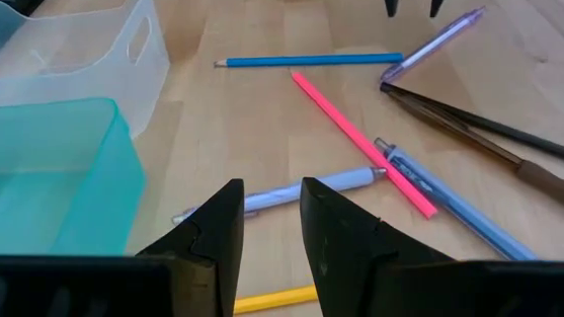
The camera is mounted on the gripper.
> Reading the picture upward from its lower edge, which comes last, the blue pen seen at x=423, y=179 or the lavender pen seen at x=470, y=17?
The lavender pen.
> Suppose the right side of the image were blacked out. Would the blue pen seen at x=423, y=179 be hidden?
Yes.
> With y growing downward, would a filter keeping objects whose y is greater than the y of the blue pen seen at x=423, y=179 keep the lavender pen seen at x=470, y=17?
No.
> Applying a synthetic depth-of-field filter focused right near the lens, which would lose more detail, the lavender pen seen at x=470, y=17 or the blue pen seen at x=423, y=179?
The lavender pen.
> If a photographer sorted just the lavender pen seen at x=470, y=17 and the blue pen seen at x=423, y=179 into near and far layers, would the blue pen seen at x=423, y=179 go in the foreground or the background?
The foreground.
